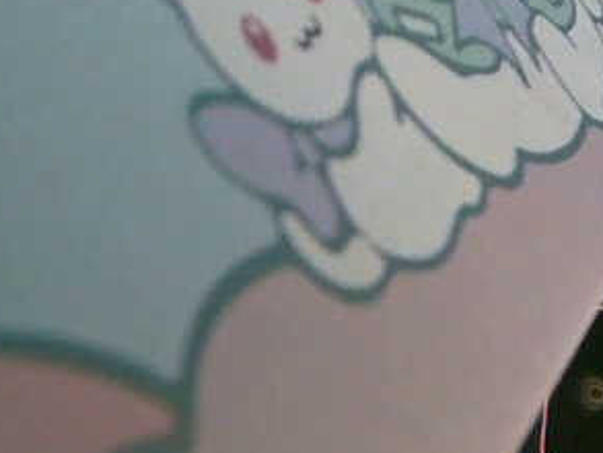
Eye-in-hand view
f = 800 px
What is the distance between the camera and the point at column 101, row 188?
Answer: Approximately 4.8cm.
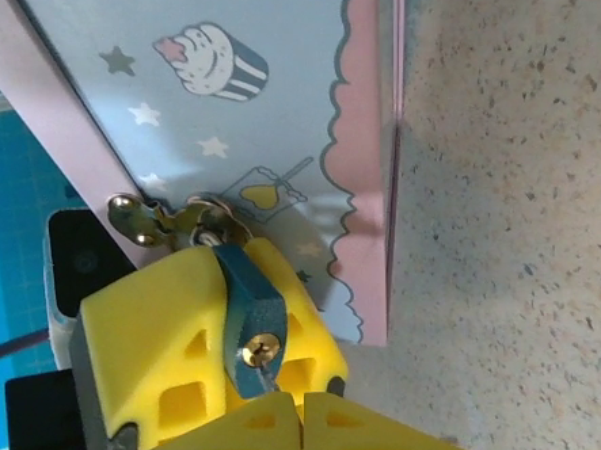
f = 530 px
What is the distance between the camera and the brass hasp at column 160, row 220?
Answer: Approximately 12.8cm.
